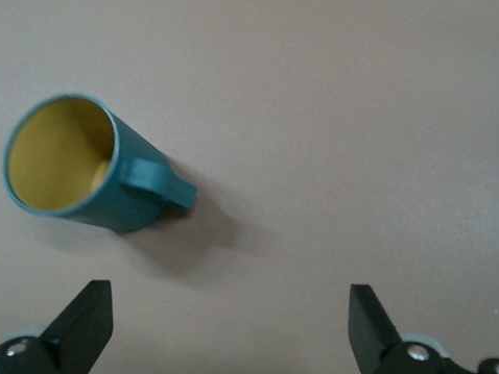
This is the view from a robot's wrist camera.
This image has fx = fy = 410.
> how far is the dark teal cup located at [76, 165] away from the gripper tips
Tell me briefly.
Approximately 20.5 centimetres.
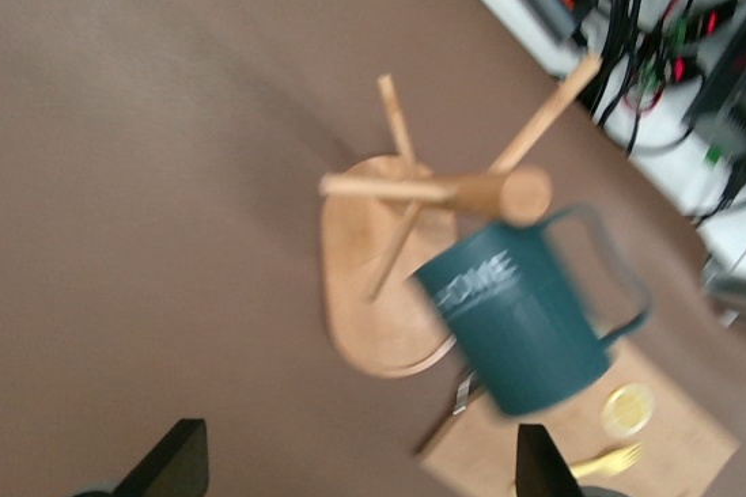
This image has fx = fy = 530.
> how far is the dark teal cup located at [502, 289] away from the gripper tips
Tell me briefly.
Approximately 11.4 centimetres.
